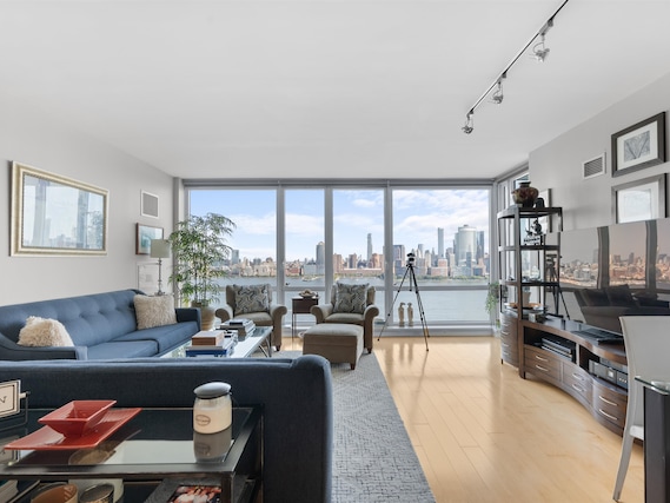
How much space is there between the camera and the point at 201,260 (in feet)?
17.7

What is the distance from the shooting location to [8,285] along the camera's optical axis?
3.04 meters

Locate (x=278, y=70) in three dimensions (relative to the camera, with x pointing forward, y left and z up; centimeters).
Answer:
(261, 40, 129)

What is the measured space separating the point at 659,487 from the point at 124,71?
3796 millimetres

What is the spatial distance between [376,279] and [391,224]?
0.96 metres

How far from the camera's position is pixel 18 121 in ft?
10.2

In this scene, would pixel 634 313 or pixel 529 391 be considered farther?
pixel 529 391

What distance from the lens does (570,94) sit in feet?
9.78

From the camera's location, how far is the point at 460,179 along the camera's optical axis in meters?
6.03

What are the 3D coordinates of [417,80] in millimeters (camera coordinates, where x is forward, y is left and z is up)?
(2736, -618, 1278)

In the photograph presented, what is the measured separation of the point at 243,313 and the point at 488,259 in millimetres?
4018

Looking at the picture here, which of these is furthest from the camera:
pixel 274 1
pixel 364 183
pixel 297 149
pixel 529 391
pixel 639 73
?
pixel 364 183

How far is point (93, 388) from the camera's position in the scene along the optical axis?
4.45ft

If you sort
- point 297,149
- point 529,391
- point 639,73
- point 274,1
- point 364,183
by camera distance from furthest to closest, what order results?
point 364,183, point 297,149, point 529,391, point 639,73, point 274,1

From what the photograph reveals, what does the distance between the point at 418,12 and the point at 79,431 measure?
7.76 feet

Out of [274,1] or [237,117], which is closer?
[274,1]

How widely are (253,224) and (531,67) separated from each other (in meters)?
4.56

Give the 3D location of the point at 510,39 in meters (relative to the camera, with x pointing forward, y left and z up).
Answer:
(2.22, -1.07, 1.29)

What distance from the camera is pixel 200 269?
17.7 feet

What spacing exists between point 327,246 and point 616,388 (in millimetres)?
4237

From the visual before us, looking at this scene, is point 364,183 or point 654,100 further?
point 364,183

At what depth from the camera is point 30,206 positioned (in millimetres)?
3228

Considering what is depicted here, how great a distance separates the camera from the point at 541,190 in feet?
14.4
